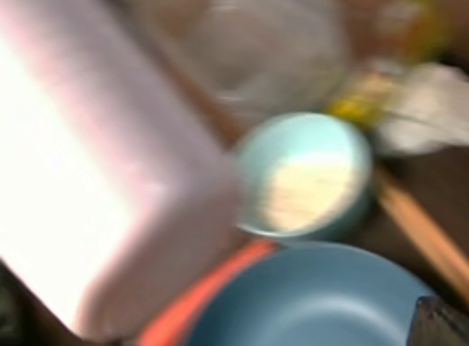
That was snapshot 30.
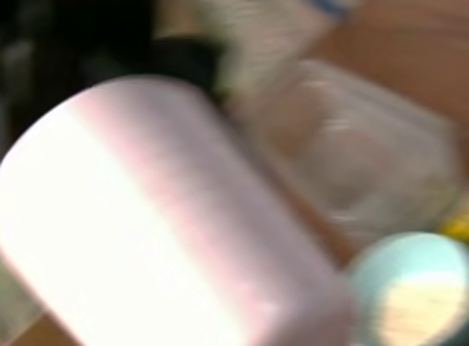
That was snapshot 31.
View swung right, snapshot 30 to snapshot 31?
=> no
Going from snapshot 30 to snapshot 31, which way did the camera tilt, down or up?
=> up
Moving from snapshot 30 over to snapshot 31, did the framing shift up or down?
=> up
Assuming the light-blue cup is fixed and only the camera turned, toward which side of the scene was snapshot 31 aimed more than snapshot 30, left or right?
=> left
